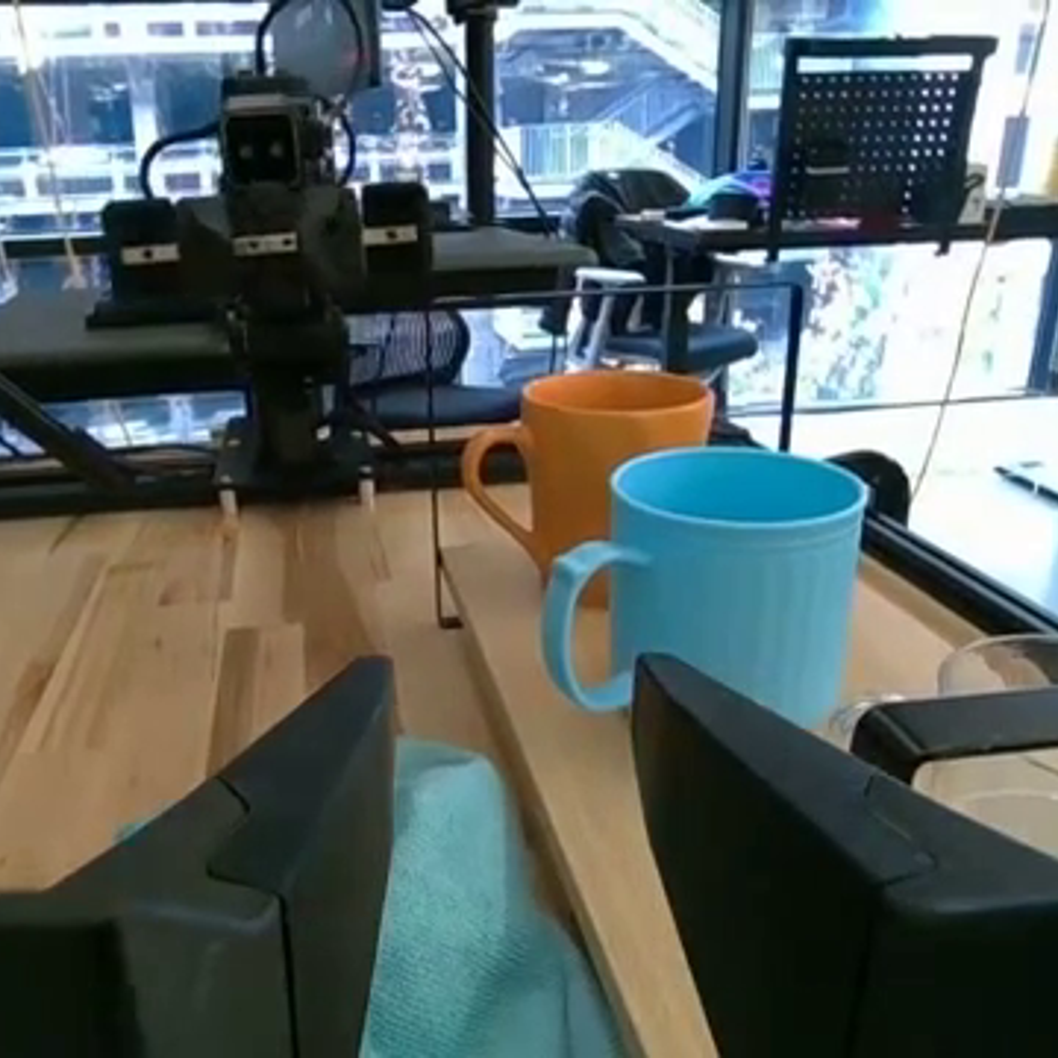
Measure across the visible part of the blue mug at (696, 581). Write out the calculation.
Real span ≈ 10.1 cm
Edges: (555, 570), (850, 595)
Apparent span = √((850 − 555)² + (595 − 570)²) = 296 px
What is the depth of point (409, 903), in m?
0.288
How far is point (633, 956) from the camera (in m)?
0.270
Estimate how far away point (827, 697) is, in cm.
33.7
